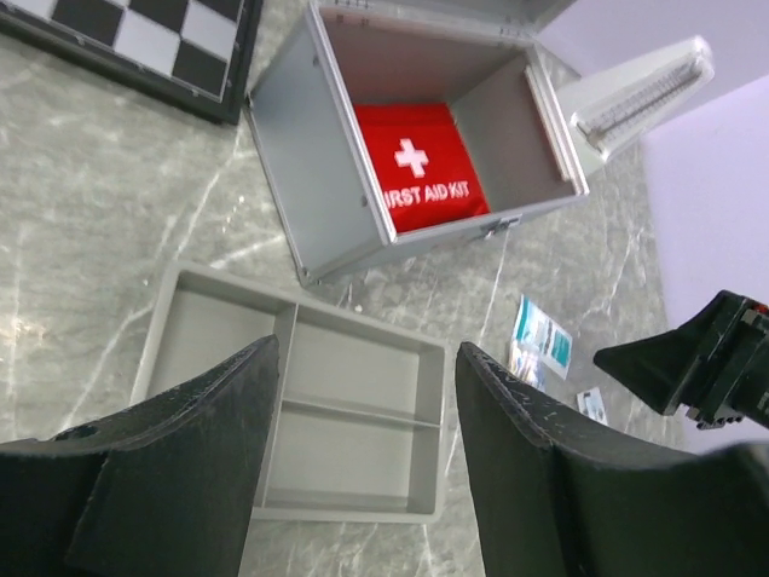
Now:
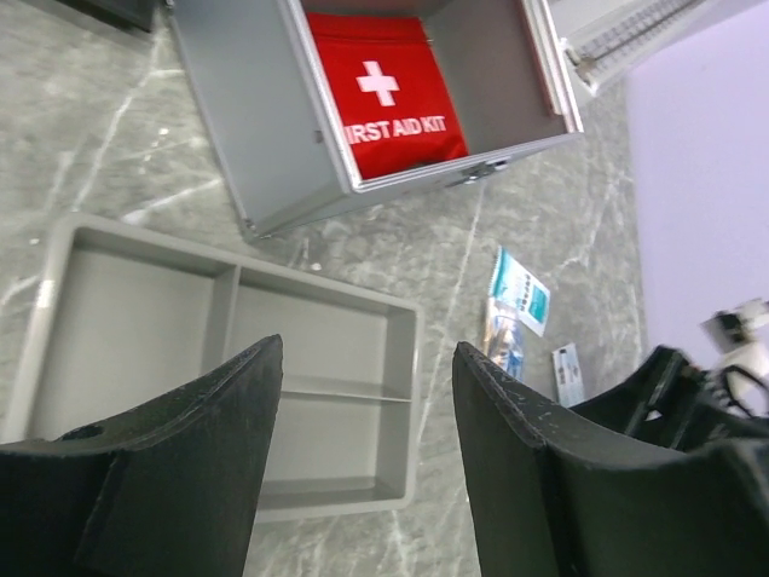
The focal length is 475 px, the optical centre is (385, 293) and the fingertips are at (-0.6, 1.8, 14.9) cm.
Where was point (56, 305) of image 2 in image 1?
[162, 331]
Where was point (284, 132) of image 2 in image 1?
[336, 198]
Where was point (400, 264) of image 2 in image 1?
[431, 308]
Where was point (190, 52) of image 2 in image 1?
[263, 139]
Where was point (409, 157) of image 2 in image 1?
[438, 217]
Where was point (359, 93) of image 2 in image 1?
[396, 166]
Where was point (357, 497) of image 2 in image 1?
[391, 511]
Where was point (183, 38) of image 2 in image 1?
[258, 128]
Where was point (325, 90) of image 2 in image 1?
[368, 164]
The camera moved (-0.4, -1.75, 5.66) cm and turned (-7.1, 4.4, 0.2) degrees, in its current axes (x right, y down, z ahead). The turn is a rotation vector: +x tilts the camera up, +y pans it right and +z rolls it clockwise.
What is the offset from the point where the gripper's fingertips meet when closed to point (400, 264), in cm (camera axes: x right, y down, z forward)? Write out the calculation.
Match in image 1: (431, 308)
Lens distortion: small
Corrected for the turn = (431, 308) rotated by (7.1, -4.4, -0.2) degrees = (394, 249)
Disparity in y = 249 - 264 = -15 px
Pixels from centre = 249 - 293 = -44 px
Depth = (focal length * move down - pixels from centre * move ahead) / disparity = (475 * (-1.75) - (-44) * 5.66) / (-15) = (-831.25 - (-249.04)) / (-15) = -582.21 / (-15) = 38.8 cm
Right of the camera = (x - centre x) * depth / focal length = (400 - 385) * 38.8 / 475 = 1.2 cm
Down from the camera = (y - centre y) * depth / focal length = (264 - 293) * 38.8 / 475 = -2.4 cm
Offset = (right, down, depth) - fingertips = (1.2, -2.4, 38.8) - (-0.6, 1.8, 14.9) = (1.8, -4.2, 23.9) cm
Is that point where the fingertips would close? no
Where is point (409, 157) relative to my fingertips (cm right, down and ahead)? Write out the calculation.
Match in image 1: (438, 217)
Lens distortion: small
Corrected for the turn = (438, 217) rotated by (7.1, -4.4, -0.2) degrees = (402, 156)
Disparity in x = 402 - 409 = -7 px, too small to triangulate
Depth: about 36.4 cm
Right of the camera = (x - centre x) * depth / focal length = (409 - 385) * 36.4 / 475 = 1.8 cm
Down from the camera = (y - centre y) * depth / focal length = (157 - 293) * 36.4 / 475 = -10.4 cm
Offset = (right, down, depth) - fingertips = (1.8, -10.4, 36.4) - (-0.6, 1.8, 14.9) = (2.4, -12.2, 21.5) cm
Is that point where the fingertips would close? no
